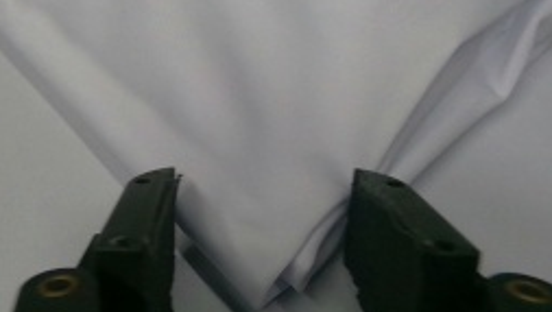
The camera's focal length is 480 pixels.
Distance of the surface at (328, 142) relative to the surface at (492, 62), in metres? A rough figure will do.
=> 0.05 m
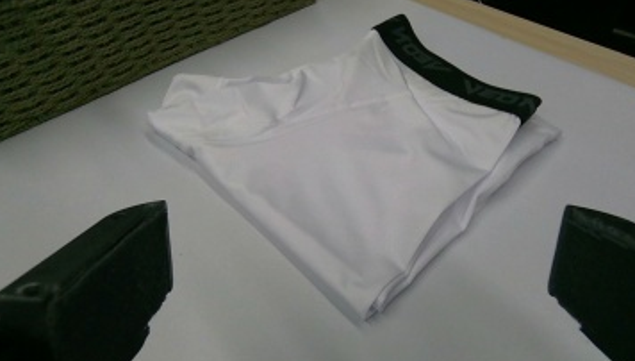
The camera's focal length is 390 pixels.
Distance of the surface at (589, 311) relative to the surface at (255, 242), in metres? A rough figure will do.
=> 0.19 m
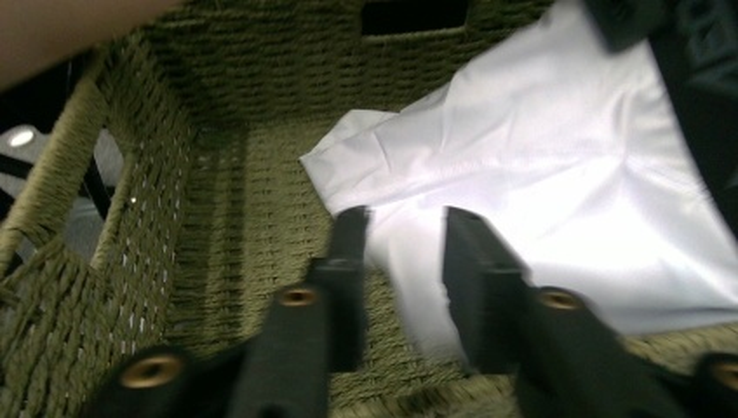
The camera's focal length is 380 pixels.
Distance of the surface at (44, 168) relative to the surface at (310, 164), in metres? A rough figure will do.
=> 0.16 m
